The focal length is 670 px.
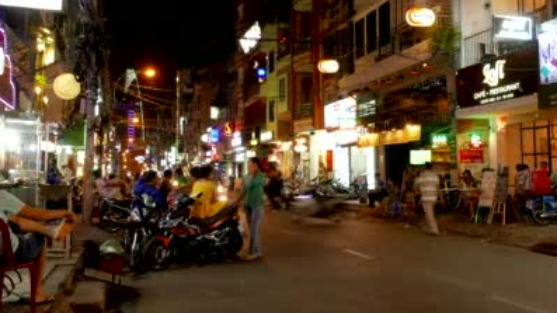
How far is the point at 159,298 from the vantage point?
8993 millimetres

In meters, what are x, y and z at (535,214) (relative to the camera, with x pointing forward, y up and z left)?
(18.58, -1.58, -7.07)

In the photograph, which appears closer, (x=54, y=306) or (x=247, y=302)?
(x=54, y=306)

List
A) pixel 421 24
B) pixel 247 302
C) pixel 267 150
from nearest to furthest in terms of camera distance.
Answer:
pixel 247 302, pixel 421 24, pixel 267 150

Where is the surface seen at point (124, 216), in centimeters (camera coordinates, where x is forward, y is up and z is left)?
(1578, -142, 365)

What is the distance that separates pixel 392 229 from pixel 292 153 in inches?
1090

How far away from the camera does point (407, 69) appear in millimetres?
26907

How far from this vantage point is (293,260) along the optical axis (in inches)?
493

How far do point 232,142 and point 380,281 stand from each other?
56958 millimetres

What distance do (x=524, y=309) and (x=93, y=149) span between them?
13339 millimetres

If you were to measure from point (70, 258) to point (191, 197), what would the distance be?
2408 mm

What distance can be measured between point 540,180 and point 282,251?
344 inches

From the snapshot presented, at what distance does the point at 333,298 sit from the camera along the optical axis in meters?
8.75

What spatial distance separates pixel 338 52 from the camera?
119 ft

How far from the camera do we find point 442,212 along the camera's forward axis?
23929 mm

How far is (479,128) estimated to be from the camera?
24268 millimetres

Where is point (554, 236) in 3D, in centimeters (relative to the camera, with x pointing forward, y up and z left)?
(1595, -188, -652)

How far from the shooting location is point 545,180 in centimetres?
1862

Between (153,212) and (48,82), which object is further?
(48,82)

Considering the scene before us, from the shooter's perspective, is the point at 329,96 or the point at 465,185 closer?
the point at 465,185

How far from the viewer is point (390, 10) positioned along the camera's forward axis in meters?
28.7

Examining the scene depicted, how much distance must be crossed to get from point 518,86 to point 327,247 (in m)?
9.55

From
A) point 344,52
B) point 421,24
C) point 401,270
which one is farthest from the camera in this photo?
point 344,52
